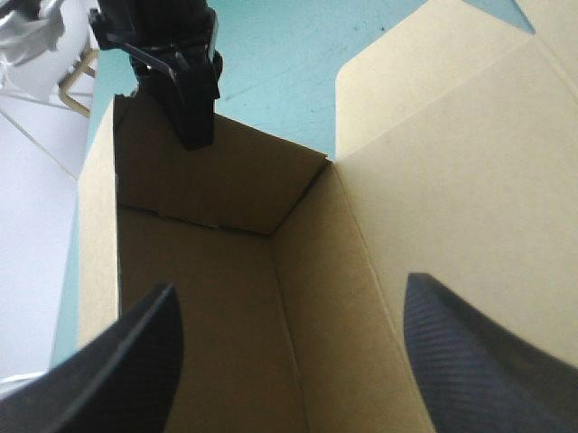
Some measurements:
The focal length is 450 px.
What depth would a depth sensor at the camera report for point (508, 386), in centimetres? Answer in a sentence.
In camera coordinates, point (508, 386) has a depth of 6.8 centimetres.
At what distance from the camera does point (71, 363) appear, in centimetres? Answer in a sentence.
Point (71, 363) has a depth from the camera of 8.0 centimetres.
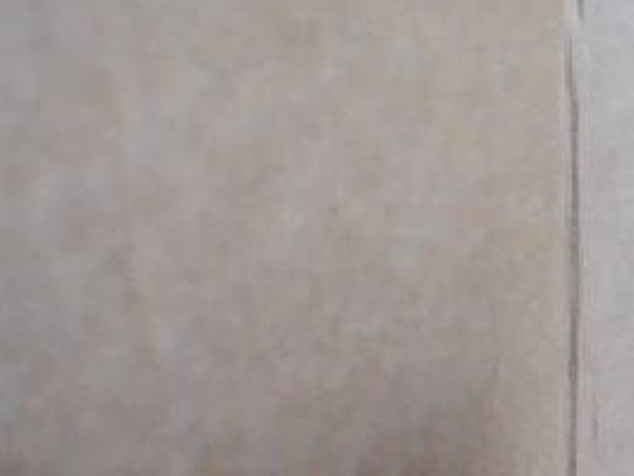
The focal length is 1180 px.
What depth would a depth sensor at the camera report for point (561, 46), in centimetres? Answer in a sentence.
In camera coordinates, point (561, 46) has a depth of 14.9 centimetres.
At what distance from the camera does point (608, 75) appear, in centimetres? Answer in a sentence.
Point (608, 75) has a depth from the camera of 15.8 centimetres.
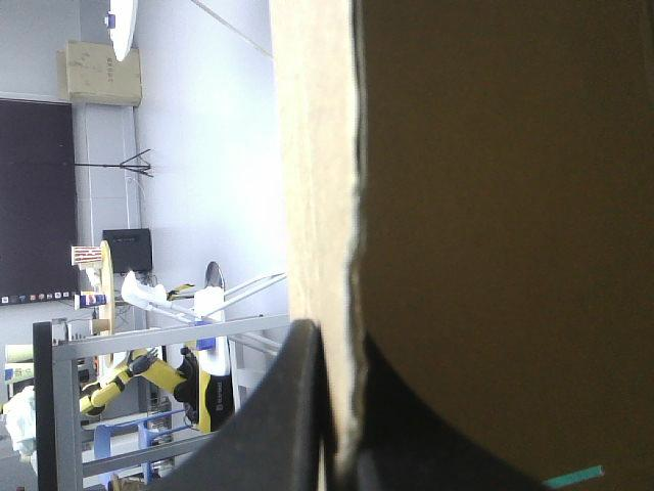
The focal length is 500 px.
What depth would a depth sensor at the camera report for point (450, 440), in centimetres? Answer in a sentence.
In camera coordinates, point (450, 440) has a depth of 6.8 centimetres.
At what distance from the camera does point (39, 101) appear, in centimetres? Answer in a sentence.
Point (39, 101) has a depth from the camera of 485.7 centimetres.
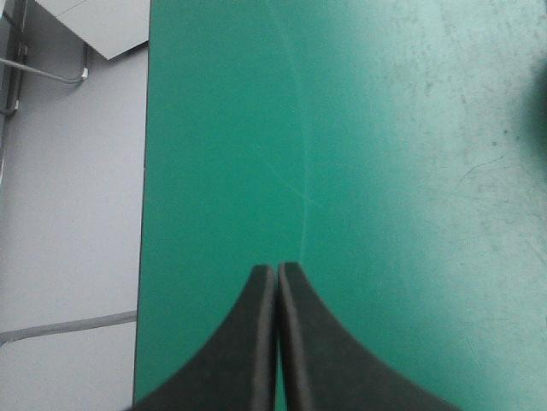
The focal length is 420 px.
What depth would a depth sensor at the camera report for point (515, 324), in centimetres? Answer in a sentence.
In camera coordinates, point (515, 324) has a depth of 30.2 centimetres.
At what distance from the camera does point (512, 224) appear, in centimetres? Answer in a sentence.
Point (512, 224) has a depth from the camera of 32.4 centimetres.
